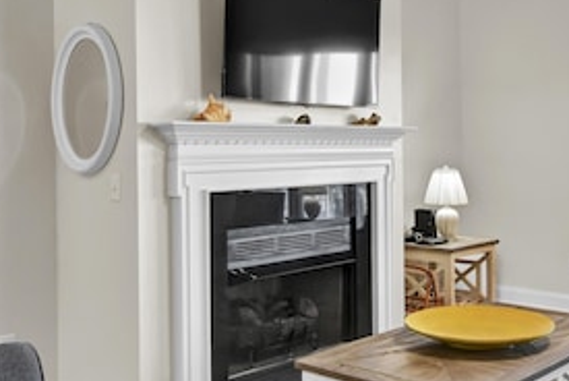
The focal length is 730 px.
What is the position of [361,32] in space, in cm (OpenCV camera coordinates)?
(43, -87, 395)

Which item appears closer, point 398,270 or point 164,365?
point 164,365

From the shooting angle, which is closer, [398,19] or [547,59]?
[398,19]

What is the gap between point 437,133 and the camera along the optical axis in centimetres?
569

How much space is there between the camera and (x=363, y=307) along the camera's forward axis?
410 centimetres

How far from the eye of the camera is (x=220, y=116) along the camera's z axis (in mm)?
3350

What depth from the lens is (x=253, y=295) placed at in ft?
12.1

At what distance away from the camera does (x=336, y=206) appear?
3.97m

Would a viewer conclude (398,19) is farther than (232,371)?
Yes

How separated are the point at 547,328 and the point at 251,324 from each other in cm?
158

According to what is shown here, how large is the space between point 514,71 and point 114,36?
135 inches

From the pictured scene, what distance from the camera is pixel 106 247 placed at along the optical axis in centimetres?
341

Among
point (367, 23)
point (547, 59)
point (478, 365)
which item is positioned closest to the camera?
point (478, 365)

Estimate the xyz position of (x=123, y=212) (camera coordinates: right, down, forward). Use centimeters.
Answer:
(-69, 9, 331)

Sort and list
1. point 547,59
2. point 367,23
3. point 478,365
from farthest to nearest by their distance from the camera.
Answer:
point 547,59 > point 367,23 > point 478,365

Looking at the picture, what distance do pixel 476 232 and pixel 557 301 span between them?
87cm

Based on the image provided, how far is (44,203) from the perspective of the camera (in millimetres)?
3653

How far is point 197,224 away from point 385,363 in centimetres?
122

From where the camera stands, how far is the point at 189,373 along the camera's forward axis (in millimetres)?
3350

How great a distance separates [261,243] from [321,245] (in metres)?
0.41

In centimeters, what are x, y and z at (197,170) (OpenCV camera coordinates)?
(-37, -9, 332)

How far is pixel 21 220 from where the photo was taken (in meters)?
3.58

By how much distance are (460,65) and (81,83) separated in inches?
135
